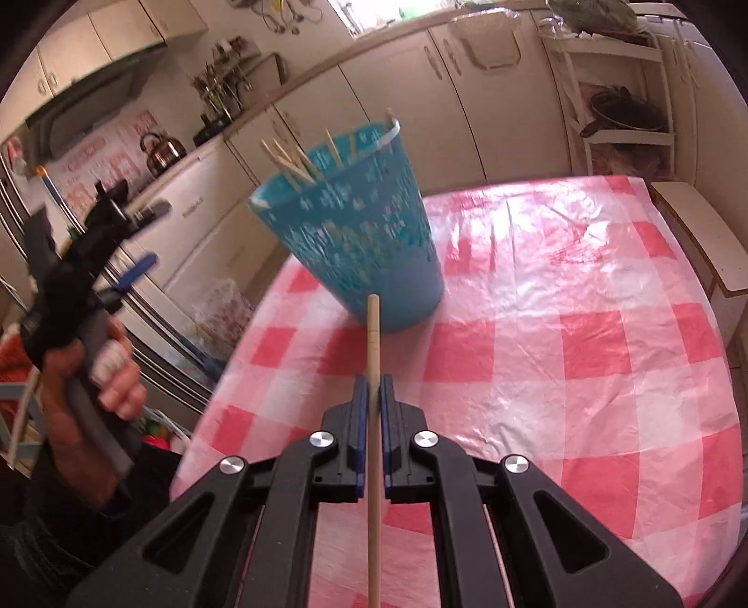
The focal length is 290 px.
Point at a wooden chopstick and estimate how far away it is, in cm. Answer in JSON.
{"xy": [373, 336], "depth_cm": 15.0}
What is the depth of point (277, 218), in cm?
17.5
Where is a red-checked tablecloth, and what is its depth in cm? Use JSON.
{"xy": [585, 328], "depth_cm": 17.9}
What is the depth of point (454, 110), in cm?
82.6
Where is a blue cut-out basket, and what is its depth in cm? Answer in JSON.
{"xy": [355, 243], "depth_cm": 18.7}
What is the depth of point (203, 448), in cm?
26.2
